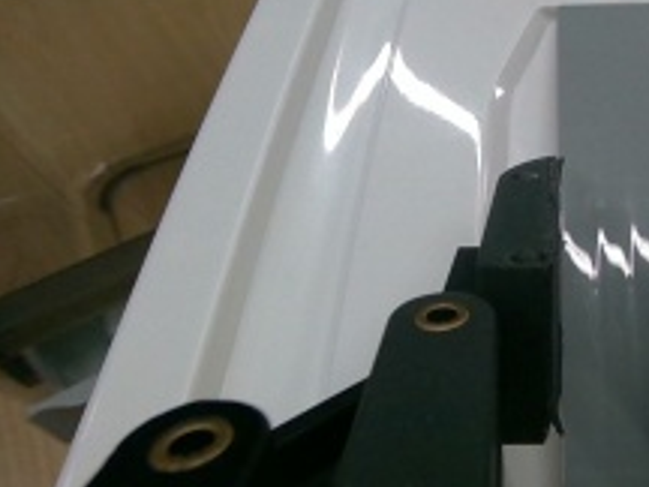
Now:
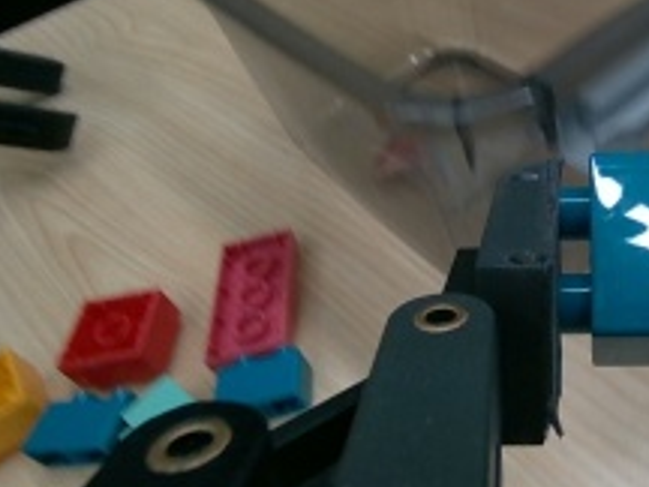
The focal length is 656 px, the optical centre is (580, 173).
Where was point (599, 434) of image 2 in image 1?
out of view
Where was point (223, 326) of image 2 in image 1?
out of view
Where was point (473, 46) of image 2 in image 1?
hidden
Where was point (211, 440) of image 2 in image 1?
on the gripper
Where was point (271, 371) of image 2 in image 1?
out of view
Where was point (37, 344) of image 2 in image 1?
out of view
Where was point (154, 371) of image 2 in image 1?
out of view
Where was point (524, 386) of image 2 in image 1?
on the gripper
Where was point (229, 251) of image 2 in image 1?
out of view
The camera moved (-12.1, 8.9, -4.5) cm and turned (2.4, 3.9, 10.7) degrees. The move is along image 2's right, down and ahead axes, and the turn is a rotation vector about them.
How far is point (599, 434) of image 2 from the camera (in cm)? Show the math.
Match in image 1: out of view, so can't triangulate
Depth ≈ 23.8 cm
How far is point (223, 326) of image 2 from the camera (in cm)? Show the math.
Match in image 1: out of view, so can't triangulate
Depth ≈ 27.4 cm
